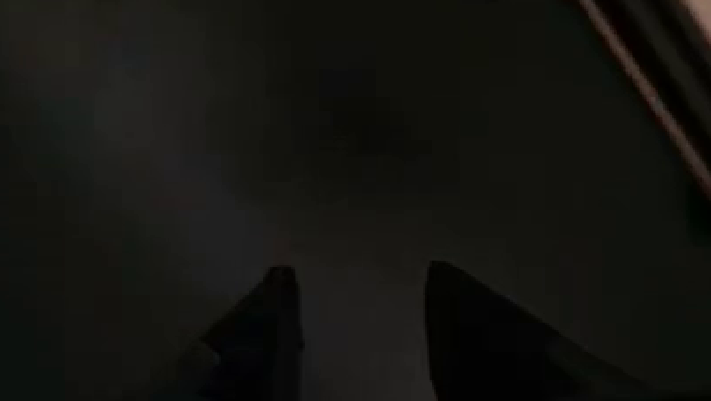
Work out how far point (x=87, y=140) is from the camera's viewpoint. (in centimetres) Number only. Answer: 23.4
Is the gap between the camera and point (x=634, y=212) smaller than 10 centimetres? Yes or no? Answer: no
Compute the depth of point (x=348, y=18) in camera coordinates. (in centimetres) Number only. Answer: 23.3
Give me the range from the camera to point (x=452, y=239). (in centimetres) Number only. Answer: 25.1
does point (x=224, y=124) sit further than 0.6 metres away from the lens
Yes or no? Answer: no
